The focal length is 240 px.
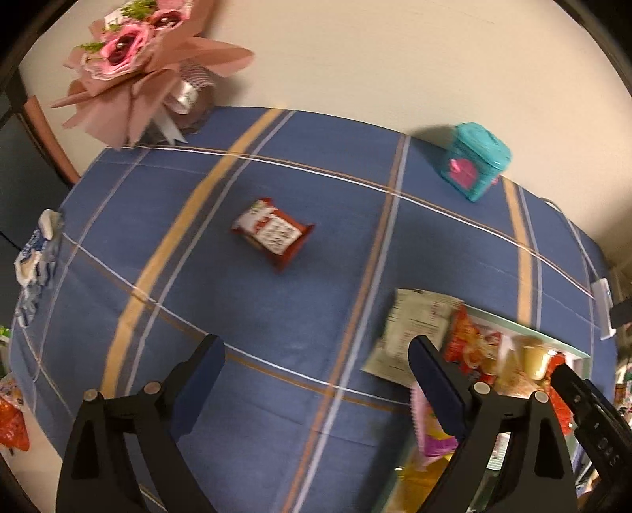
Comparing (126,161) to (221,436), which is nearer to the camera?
(221,436)

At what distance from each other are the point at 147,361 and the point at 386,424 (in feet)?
0.795

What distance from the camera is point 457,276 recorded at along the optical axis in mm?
236

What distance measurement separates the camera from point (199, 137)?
34.0cm

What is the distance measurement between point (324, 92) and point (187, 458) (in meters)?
0.528

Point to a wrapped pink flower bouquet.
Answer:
[134,63]

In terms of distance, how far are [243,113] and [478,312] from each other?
1.563 feet

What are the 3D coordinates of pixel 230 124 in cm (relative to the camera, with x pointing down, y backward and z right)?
(-25.7, -35.4, -14.9)

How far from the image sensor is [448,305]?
185 millimetres

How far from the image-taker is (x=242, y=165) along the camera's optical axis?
0.302 meters

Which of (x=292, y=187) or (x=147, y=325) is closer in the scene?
(x=147, y=325)

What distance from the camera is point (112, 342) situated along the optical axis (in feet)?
0.654

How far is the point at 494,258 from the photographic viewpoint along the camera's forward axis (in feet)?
0.808

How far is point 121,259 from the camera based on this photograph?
24.3 centimetres

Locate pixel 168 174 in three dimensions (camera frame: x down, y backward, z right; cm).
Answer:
(-14.8, -30.3, -22.4)

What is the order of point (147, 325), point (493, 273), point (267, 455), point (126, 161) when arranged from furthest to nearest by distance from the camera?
1. point (126, 161)
2. point (493, 273)
3. point (147, 325)
4. point (267, 455)

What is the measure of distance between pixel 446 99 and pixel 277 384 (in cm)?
43.9

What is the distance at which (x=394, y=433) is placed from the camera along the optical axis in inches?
6.89
